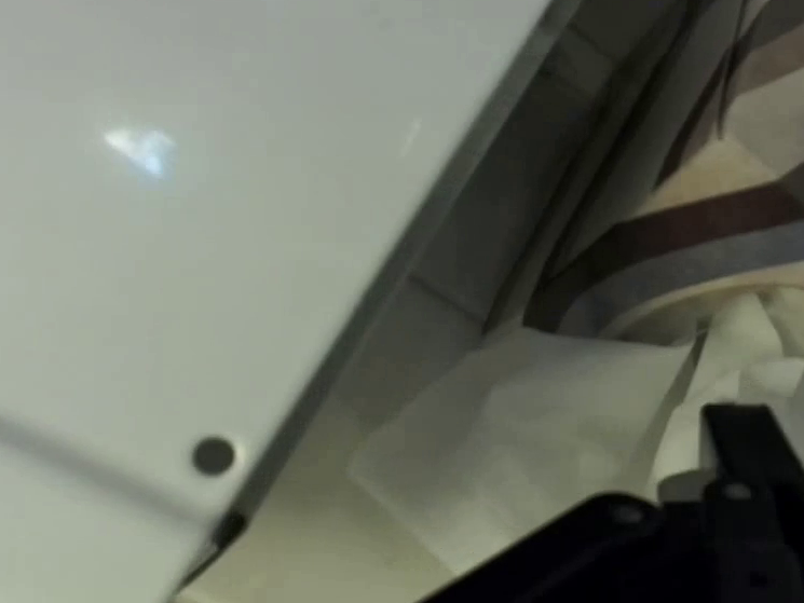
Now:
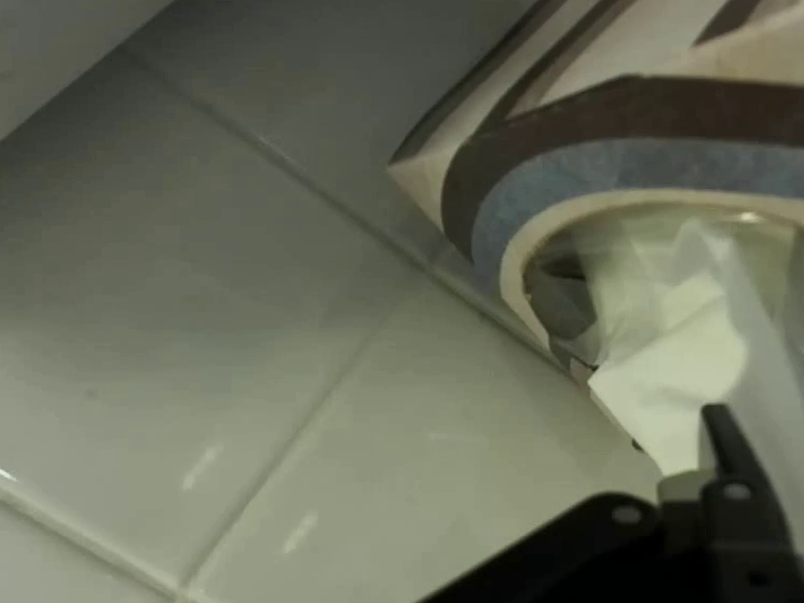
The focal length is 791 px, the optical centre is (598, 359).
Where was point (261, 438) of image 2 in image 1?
hidden
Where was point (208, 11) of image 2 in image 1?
hidden
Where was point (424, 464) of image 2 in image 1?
hidden
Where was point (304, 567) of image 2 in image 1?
out of view
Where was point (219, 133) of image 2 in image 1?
[433, 308]
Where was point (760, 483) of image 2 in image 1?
on the gripper
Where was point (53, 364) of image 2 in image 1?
[350, 549]
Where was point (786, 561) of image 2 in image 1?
on the gripper
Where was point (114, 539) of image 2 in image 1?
out of view
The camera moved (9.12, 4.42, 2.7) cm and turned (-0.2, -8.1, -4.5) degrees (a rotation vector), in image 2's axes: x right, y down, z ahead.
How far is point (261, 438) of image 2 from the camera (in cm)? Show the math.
Match in image 1: hidden, so can't triangulate
Estimated depth ≈ 20.6 cm
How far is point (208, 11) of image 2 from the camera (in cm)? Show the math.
Match in image 1: hidden, so can't triangulate
Estimated depth ≈ 22.6 cm
